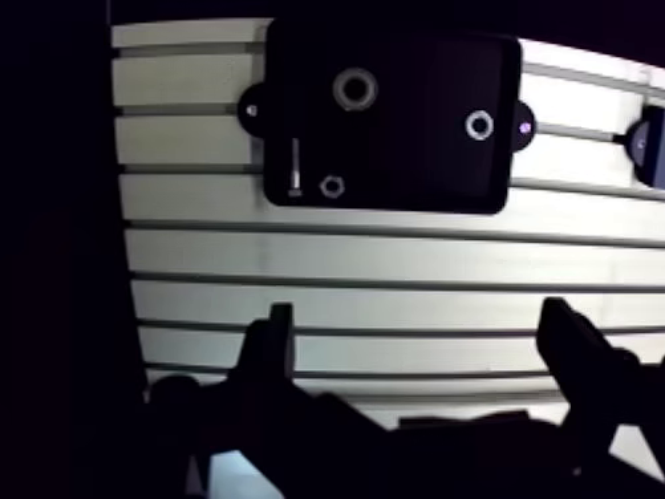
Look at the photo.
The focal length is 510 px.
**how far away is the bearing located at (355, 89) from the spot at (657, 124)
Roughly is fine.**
about 27 cm

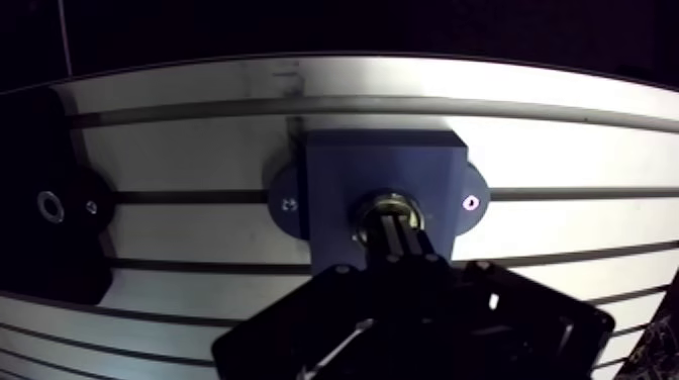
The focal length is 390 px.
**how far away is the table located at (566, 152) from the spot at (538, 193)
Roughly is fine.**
about 3 cm

